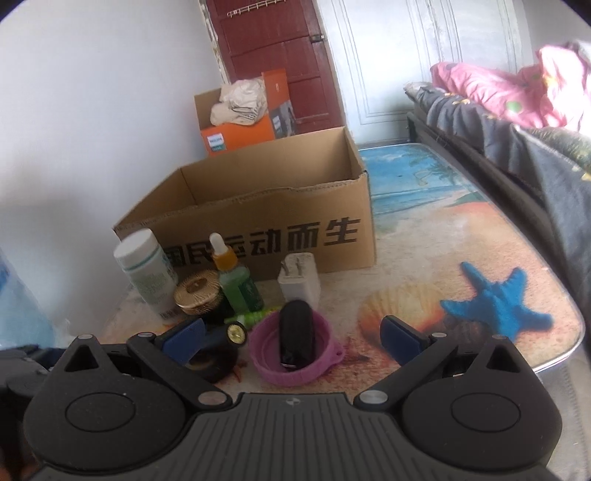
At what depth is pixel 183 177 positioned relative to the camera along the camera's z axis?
1.471 ft

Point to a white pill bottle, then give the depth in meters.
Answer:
(146, 268), 0.243 meters

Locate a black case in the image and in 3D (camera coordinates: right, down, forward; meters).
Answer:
[297, 333], at (0.003, 0.063, 0.211)

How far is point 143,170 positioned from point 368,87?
1.560 meters

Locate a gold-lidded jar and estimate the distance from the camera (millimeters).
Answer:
(197, 292), 254 millimeters

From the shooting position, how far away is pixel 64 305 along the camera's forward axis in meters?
0.617

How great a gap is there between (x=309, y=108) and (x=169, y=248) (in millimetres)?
1870

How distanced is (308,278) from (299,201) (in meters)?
0.067

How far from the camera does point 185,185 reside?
453 millimetres

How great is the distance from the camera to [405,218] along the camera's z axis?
0.341m

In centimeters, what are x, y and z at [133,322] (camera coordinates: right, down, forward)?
(-20.6, 8.9, 30.5)

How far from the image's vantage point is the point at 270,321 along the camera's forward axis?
0.752 feet

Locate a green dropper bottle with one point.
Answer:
(234, 281)

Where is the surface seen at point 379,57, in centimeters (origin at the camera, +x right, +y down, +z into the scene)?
(59.0, -134.4, 148.7)

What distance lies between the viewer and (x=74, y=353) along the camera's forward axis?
6.2cm

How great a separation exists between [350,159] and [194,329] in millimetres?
329

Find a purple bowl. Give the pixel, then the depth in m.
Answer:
[288,377], 0.189 m

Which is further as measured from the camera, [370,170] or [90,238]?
[90,238]

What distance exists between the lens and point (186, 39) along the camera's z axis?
4.107 feet

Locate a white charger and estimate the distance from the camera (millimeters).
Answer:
[299, 283], 228 millimeters

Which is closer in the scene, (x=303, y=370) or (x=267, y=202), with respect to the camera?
(x=303, y=370)

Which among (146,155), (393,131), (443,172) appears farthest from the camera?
(393,131)

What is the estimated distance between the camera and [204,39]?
4.774ft
